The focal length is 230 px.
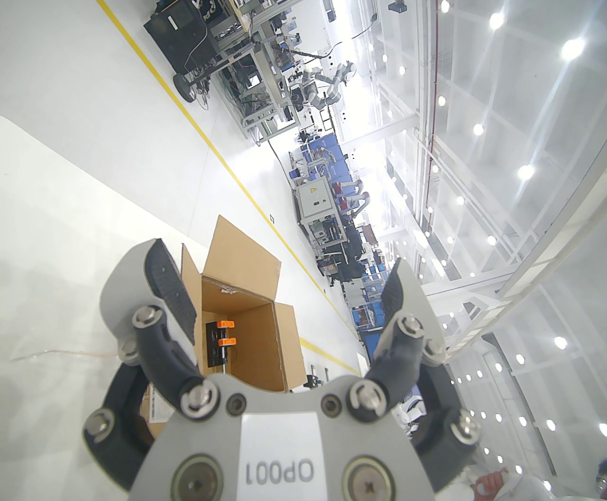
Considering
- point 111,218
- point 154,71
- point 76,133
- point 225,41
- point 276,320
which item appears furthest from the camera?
point 225,41

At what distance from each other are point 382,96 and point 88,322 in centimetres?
812.4

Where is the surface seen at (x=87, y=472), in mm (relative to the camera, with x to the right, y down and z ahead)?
(-279, 314, 272)

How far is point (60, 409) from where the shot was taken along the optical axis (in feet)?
0.904

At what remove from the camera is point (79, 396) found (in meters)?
0.303

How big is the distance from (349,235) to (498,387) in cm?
615.2

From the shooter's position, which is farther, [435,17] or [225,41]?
[435,17]

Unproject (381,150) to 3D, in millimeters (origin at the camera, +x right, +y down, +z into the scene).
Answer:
(2807, -2917, 6777)

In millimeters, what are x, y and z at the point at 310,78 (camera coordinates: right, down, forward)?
(383, -2852, 3757)

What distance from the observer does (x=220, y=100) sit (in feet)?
9.731

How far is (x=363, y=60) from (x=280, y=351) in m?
8.012

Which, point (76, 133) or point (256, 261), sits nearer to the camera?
point (256, 261)

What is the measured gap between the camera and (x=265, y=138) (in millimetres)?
3959

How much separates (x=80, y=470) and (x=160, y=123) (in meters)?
1.951

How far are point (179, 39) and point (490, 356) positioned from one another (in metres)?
9.408

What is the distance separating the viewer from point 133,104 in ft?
4.659

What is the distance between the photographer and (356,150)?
6.720 metres

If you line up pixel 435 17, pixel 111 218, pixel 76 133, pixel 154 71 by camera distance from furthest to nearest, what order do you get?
pixel 435 17 → pixel 154 71 → pixel 76 133 → pixel 111 218

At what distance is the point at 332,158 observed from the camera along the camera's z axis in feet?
20.439

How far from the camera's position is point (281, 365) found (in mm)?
568

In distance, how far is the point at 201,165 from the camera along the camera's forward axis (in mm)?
2020

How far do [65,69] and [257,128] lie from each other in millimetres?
3409
